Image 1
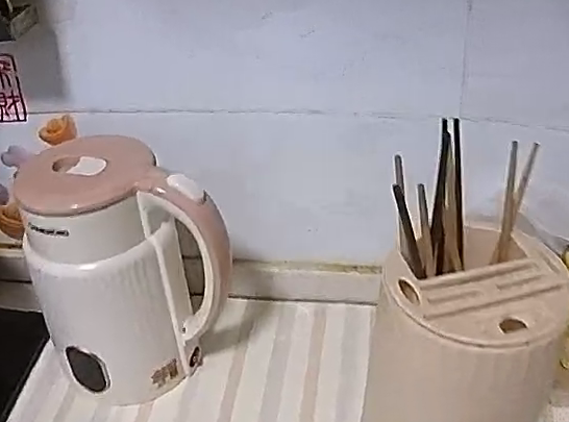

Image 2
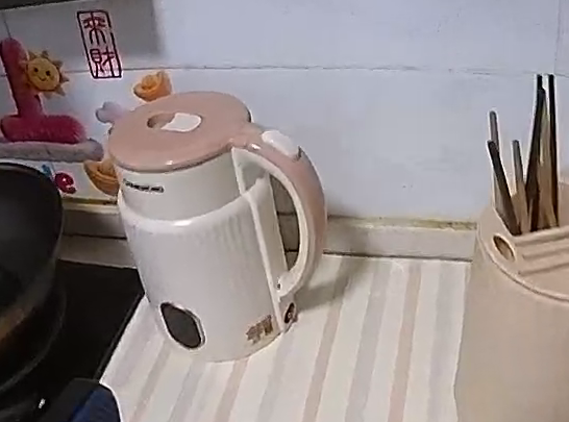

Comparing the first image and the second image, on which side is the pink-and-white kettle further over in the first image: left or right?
Left
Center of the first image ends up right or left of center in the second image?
Right
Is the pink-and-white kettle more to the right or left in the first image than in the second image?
Left
